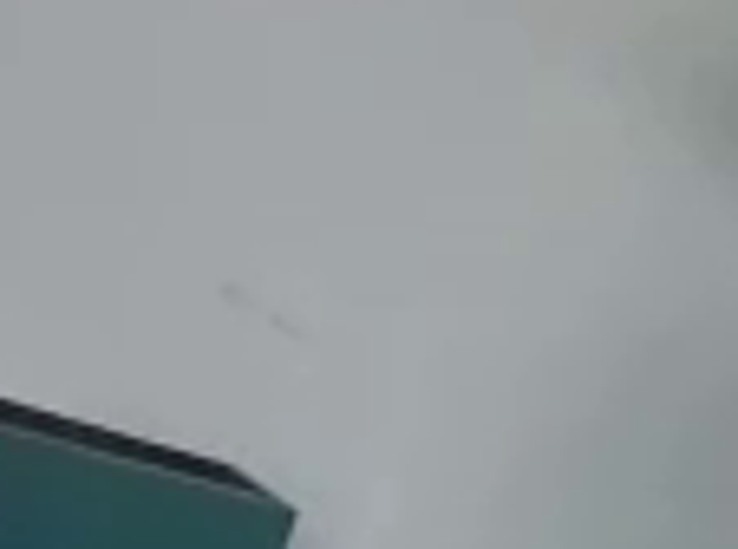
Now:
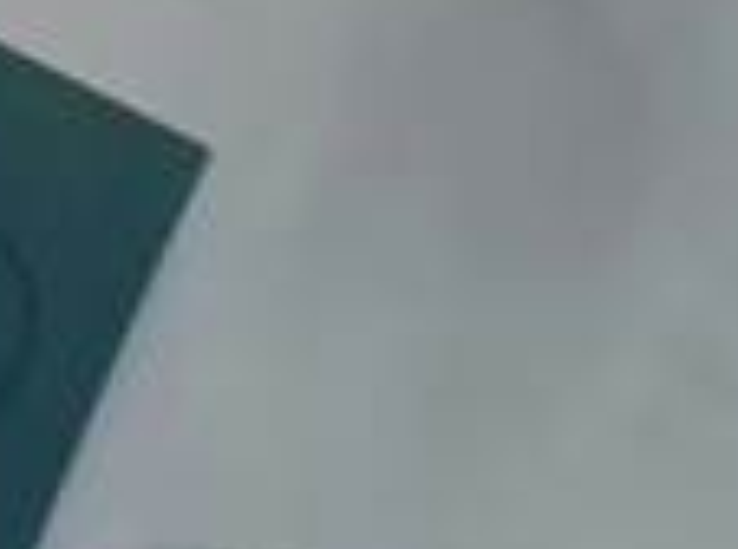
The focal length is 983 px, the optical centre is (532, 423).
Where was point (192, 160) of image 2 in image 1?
[283, 517]
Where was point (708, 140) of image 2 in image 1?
out of view
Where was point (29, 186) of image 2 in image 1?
out of view
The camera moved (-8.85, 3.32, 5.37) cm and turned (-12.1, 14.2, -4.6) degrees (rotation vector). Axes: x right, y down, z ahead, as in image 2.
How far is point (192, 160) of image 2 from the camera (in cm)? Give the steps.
Match in image 1: (283, 517)
Lens distortion: too large to triangulate
Depth ≈ 31.8 cm
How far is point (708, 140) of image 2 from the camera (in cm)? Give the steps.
Match in image 1: out of view, so can't triangulate
Depth ≈ 59.4 cm
